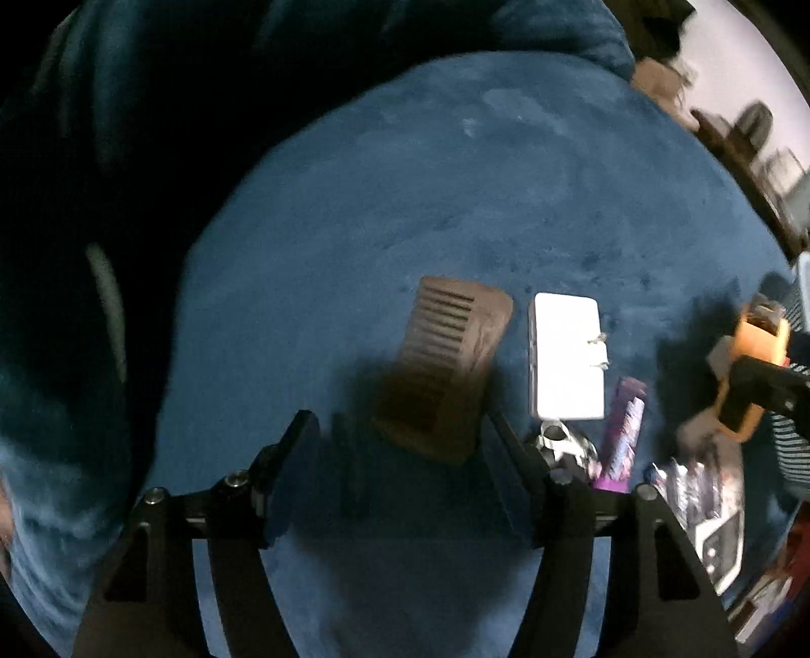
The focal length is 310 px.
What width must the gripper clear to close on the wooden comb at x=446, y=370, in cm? About 4.3 centimetres.
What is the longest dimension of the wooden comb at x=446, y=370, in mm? Around 84 millimetres long.
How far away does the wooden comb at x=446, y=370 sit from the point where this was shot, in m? Approximately 0.140 metres.
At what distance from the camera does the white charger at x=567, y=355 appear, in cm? The camera is 13.1 centimetres from the white charger at x=567, y=355.
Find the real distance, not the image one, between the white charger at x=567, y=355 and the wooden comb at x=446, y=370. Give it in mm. It's about 58 millimetres.
